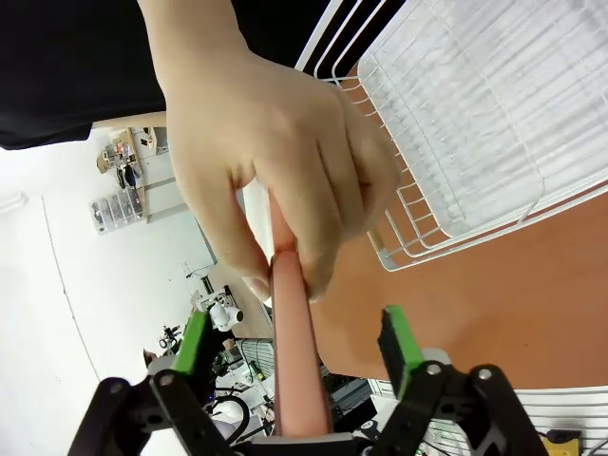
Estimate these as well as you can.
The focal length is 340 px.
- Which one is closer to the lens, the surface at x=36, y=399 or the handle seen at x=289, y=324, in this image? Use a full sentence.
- Of the two, the surface at x=36, y=399 and the handle seen at x=289, y=324, the one nearest the camera is the handle seen at x=289, y=324.
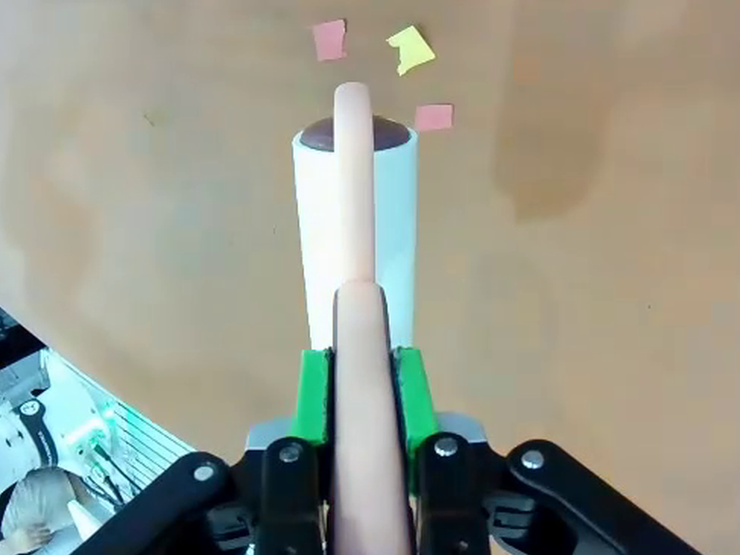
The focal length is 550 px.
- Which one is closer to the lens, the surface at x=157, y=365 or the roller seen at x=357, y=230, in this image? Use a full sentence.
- Of the two, the surface at x=157, y=365 and the roller seen at x=357, y=230, the one nearest the camera is the roller seen at x=357, y=230.
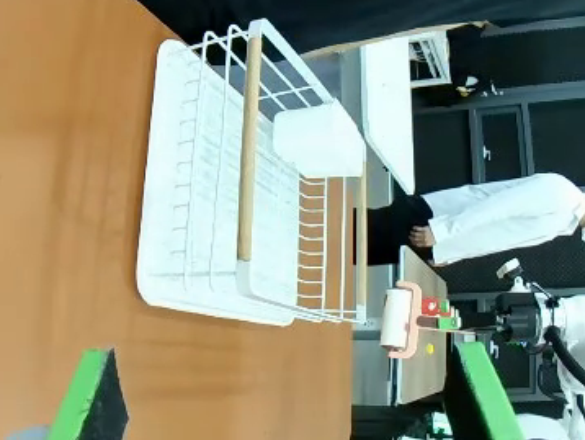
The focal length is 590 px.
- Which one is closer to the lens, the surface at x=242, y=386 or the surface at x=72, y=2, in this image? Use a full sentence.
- Of the two, the surface at x=242, y=386 and the surface at x=72, y=2, the one nearest the camera is the surface at x=72, y=2.
